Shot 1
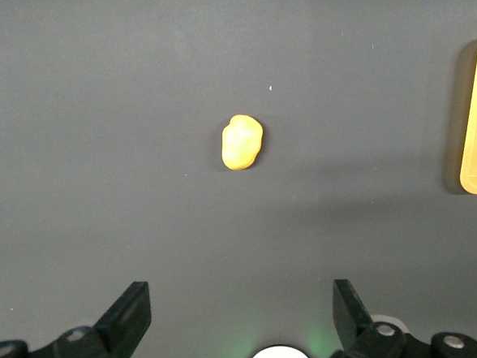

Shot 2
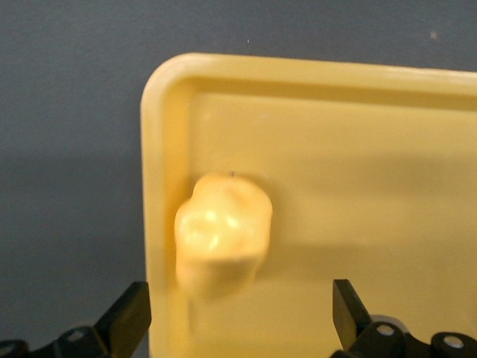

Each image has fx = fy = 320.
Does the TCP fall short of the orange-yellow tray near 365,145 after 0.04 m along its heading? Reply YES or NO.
YES

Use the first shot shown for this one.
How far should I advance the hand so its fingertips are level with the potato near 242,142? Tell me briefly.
0.344 m ahead.

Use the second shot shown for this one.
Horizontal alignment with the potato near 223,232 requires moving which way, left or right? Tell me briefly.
Left for the potato near 223,232.

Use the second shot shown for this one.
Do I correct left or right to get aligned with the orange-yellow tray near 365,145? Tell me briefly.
Right for the orange-yellow tray near 365,145.

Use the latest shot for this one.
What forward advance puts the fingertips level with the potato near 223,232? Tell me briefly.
Around 0.038 m forward.

